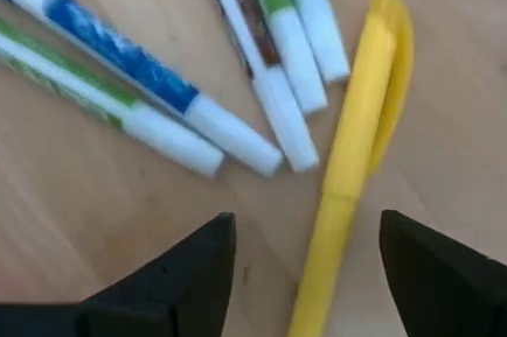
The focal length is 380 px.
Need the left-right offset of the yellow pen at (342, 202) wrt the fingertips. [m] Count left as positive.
-0.010
